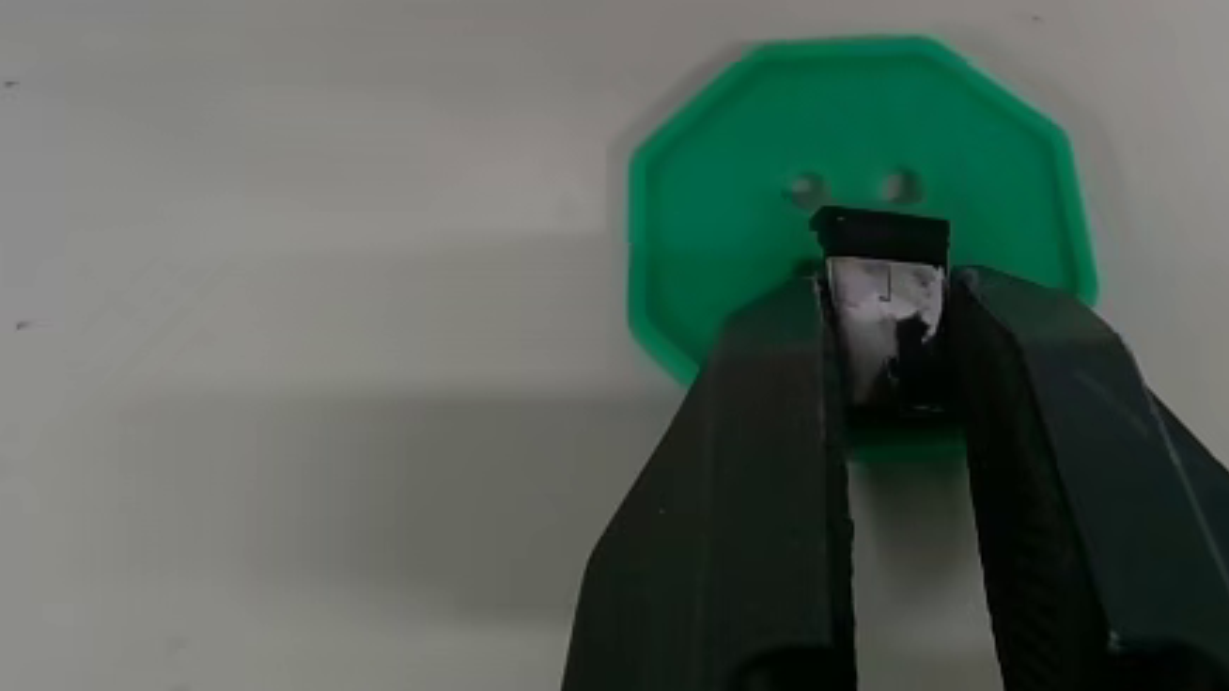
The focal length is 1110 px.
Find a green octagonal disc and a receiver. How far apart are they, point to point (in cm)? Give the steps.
Green octagonal disc: pixel (731, 201), depth ≈ 12.0 cm
Receiver: pixel (883, 306), depth ≈ 10.0 cm
Offset across the image ≈ 1.7 cm
Depth offset = 12.0 - 10.0 = 2.0 cm
Distance = √(offset across the image² + depth offset²) = √(1.7² + 2.0²) = 2.6 cm
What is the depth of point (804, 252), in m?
0.116
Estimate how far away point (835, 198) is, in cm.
11.9
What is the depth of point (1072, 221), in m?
0.118
